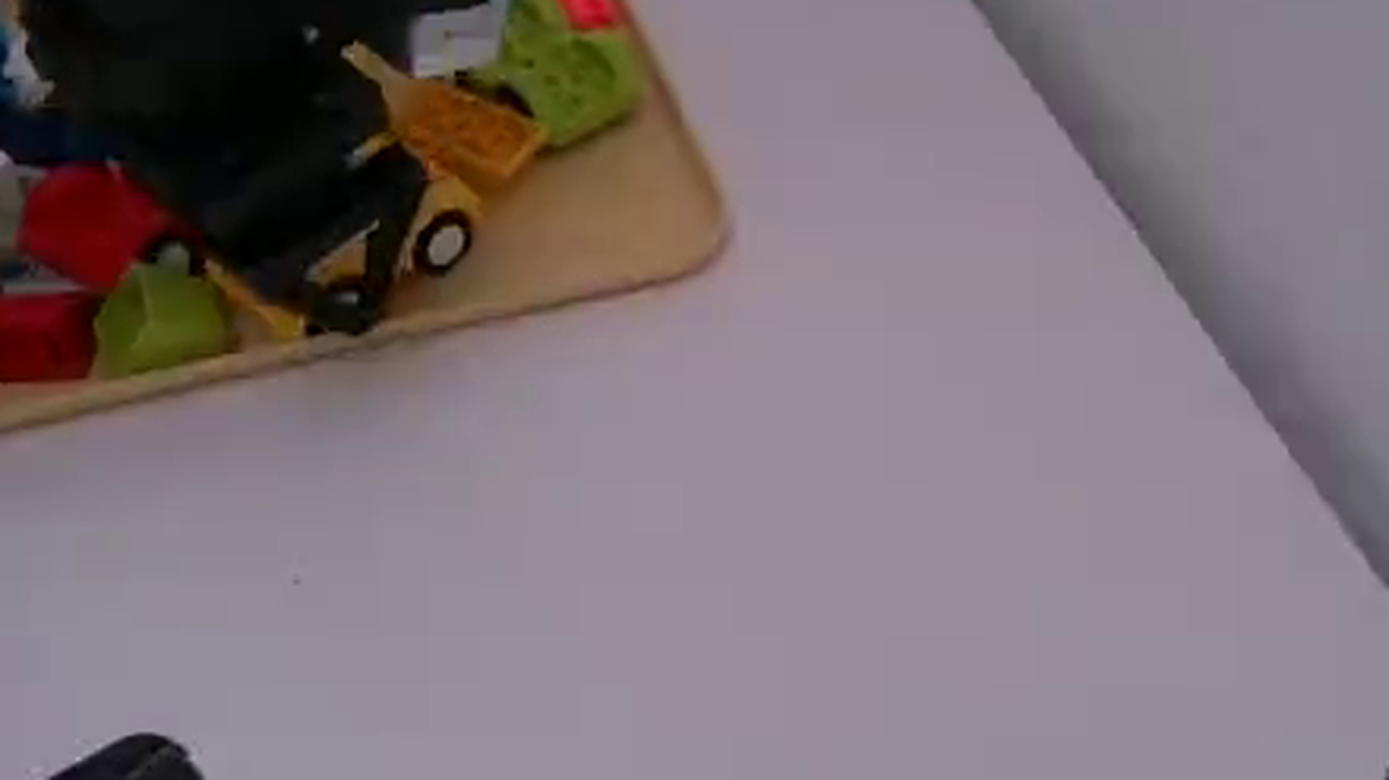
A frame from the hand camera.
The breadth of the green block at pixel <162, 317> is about 5 cm.
